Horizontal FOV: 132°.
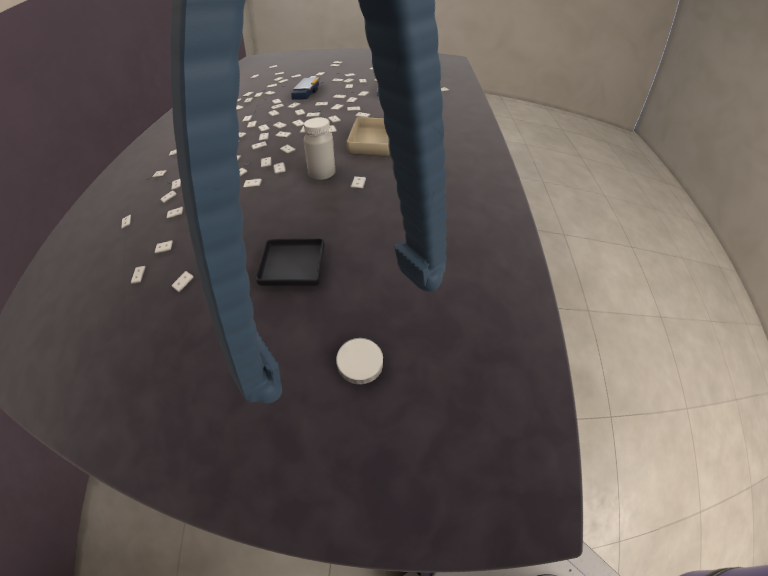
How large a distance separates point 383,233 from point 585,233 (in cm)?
162.2

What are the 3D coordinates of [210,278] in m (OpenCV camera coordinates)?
(-0.079, -0.004, 0.138)

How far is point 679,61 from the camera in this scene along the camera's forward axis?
71.36 inches

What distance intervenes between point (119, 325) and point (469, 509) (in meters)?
0.527

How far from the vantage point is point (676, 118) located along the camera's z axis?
2.092 m

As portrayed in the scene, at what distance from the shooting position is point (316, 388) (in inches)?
14.09

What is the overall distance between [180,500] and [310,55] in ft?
5.223

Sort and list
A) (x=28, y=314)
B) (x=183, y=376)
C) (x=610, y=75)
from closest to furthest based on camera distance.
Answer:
(x=183, y=376), (x=28, y=314), (x=610, y=75)

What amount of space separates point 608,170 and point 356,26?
2575mm

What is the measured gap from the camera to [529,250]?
0.496m

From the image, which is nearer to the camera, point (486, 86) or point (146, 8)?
point (146, 8)

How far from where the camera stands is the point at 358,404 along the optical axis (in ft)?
1.143

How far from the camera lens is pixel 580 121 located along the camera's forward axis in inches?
106.64

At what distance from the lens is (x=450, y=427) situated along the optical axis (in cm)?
33.4

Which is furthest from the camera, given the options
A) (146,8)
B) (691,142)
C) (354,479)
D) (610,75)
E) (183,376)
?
(610,75)

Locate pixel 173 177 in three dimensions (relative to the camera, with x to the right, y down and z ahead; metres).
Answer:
(-0.473, -0.248, 0.616)

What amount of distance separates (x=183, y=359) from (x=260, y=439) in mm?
152

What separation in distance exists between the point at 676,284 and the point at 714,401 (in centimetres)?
73.8

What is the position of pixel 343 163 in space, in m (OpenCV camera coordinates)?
(-0.081, -0.248, 0.627)

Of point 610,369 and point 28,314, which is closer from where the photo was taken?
point 28,314

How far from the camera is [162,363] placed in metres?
0.362

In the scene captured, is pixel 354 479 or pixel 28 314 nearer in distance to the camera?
pixel 354 479

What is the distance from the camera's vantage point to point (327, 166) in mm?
570
